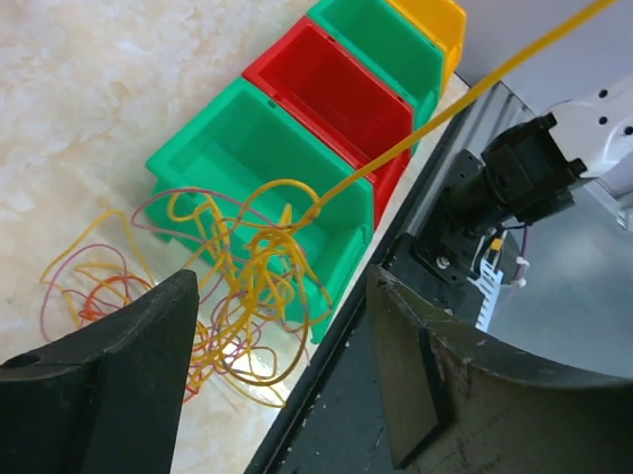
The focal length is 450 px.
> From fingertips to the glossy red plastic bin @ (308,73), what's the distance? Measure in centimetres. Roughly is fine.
35 centimeters
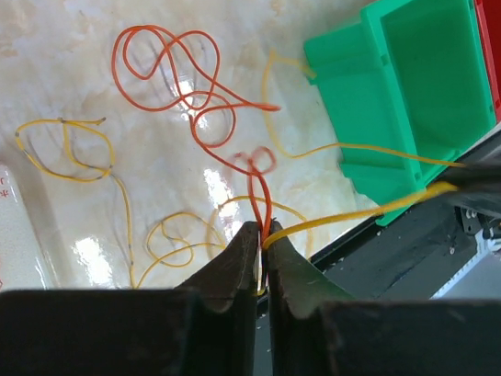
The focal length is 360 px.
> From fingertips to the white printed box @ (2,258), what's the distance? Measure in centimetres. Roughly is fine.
13 centimeters
